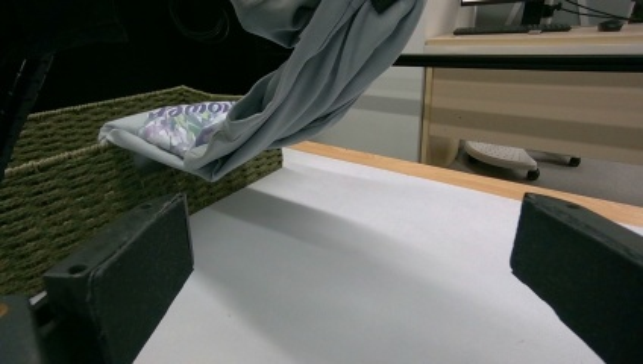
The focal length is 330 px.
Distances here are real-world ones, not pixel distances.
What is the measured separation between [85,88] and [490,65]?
142.4cm

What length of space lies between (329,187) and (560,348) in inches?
12.24

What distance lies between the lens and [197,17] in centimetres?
150.4

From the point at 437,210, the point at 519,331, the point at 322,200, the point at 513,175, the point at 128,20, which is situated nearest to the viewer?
the point at 519,331

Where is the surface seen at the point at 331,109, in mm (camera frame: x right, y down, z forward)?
(10, -67, 301)

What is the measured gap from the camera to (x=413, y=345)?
0.238 meters

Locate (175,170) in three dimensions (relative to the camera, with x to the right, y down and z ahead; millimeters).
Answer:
(-176, -15, 398)

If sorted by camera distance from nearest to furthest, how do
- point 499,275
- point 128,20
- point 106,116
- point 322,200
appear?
1. point 499,275
2. point 322,200
3. point 106,116
4. point 128,20

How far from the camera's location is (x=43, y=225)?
0.306m

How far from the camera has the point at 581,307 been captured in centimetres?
7.2

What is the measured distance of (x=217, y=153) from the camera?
0.911 ft

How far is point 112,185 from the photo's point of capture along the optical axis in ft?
1.141

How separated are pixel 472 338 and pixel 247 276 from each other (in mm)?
196

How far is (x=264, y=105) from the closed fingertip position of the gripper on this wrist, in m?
0.191

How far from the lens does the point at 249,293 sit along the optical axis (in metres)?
0.294

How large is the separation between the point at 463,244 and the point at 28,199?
0.416 m

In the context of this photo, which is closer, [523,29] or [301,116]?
[301,116]

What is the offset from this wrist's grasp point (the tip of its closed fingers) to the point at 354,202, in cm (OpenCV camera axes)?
(3.6, 1.7, 32.0)

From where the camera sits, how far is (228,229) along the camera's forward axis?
0.389 meters

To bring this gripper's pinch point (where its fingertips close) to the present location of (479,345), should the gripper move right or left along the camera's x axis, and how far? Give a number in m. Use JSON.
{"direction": "right", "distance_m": 0.106}

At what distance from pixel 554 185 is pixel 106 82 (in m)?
2.130

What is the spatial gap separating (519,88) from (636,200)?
857 millimetres

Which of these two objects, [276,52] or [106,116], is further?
[276,52]

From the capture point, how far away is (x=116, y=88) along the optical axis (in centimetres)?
130.8

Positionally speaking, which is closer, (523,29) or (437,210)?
(437,210)

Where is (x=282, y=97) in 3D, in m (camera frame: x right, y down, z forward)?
(-0.029, -0.066, 0.255)

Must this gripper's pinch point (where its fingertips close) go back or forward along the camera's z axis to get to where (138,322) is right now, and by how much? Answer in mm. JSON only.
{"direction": "back", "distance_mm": 45}
